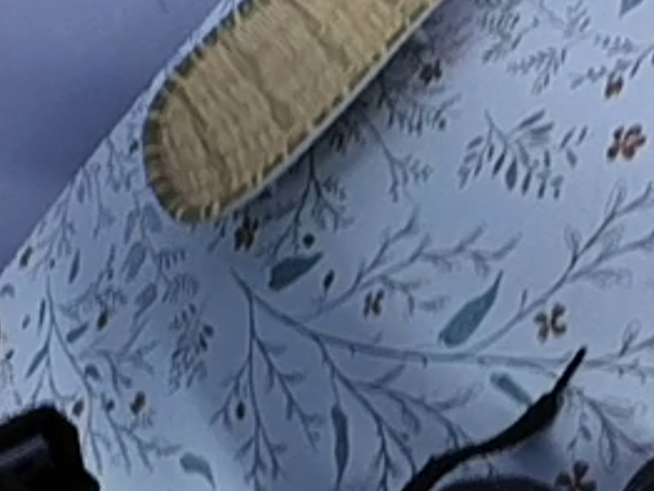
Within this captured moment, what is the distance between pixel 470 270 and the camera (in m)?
0.335

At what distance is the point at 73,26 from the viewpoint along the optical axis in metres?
0.652

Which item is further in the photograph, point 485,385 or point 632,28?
point 632,28

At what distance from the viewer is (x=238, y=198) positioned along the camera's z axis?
401 mm

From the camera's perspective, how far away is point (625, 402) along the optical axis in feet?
0.862

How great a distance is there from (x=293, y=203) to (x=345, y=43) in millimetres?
97

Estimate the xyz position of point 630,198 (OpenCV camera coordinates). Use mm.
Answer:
(112, -18, 301)

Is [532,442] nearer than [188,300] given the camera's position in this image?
Yes

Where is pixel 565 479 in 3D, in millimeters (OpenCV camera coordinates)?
(76, 77, 262)

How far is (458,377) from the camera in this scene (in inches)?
12.27

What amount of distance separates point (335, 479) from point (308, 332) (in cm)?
7.5

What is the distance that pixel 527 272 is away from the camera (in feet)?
1.037

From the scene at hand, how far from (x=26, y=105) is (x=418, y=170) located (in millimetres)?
407

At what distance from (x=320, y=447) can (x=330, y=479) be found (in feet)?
0.054

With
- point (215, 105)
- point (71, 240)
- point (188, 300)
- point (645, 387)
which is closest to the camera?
point (645, 387)

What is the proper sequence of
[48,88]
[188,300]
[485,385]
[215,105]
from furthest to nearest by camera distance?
[48,88] → [215,105] → [188,300] → [485,385]

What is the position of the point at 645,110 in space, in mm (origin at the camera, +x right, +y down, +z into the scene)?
(125, -54, 317)

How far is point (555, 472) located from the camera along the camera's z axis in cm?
26.6

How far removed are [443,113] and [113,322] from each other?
229 millimetres

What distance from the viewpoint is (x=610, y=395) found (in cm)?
26.7

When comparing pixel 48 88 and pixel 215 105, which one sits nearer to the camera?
pixel 215 105

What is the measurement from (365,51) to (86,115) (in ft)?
1.099

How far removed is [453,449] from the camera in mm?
297
